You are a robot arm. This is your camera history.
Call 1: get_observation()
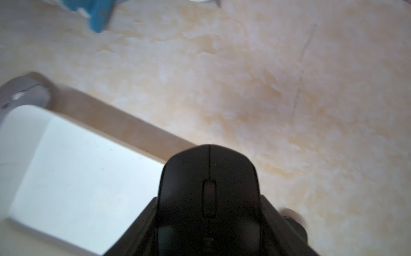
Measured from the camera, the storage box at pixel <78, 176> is 21cm away.
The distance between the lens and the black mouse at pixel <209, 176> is 7cm.
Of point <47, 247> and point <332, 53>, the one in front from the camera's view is point <47, 247>.
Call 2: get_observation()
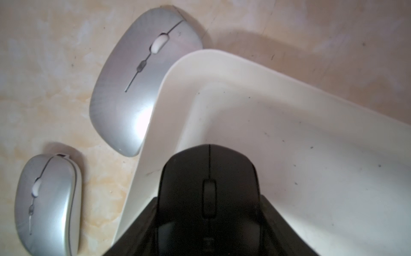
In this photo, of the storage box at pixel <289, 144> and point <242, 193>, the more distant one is the storage box at pixel <289, 144>.
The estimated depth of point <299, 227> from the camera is 11cm.
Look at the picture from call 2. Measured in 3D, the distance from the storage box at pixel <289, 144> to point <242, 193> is 6cm.
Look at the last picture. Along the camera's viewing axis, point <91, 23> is 13cm out.
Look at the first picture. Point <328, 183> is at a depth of 23cm.
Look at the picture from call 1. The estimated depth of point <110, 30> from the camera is 22cm.
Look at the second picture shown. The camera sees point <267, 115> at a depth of 11cm.
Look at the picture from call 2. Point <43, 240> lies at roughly 13cm from the camera.
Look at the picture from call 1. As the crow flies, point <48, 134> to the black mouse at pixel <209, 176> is 26cm.
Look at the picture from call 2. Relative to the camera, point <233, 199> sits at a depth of 7cm.
